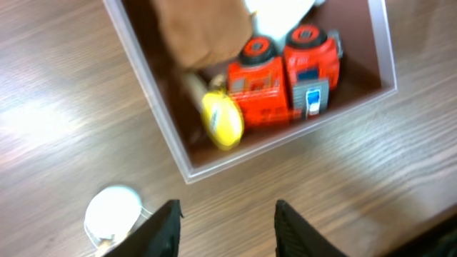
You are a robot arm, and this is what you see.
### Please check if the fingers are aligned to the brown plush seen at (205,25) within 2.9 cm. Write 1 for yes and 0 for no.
0

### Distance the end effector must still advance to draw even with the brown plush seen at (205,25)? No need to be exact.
about 12 cm

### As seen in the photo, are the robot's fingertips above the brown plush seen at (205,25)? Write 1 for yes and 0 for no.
0

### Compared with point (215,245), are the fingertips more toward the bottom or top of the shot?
top

